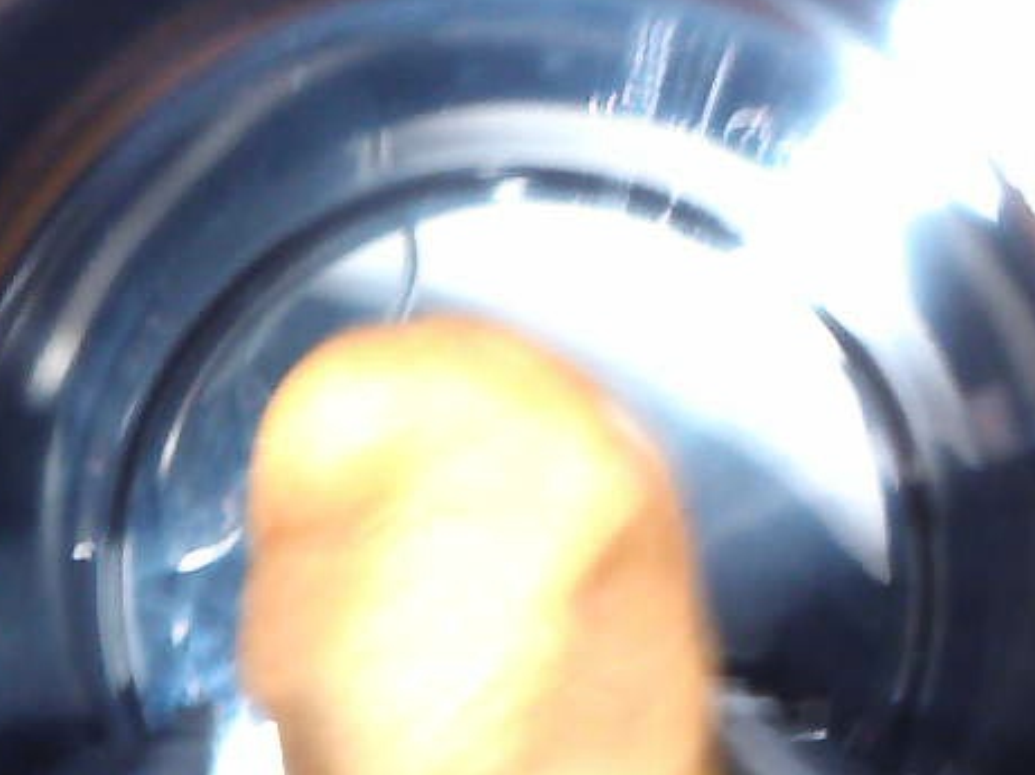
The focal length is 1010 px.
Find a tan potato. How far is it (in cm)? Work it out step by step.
Location: (476, 650)
Endpoints: (257, 701), (712, 684)
Span in the image = √((712 − 257)² + (701 − 684)²) = 455 px
Physical span ≈ 4.7 cm
Distance from the camera = focal length × physical span ÷ span in the image = 1010 × 4.7 ÷ 455 = 10.4 cm
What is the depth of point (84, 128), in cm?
12.5
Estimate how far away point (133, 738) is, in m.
0.16
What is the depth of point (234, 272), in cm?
14.6
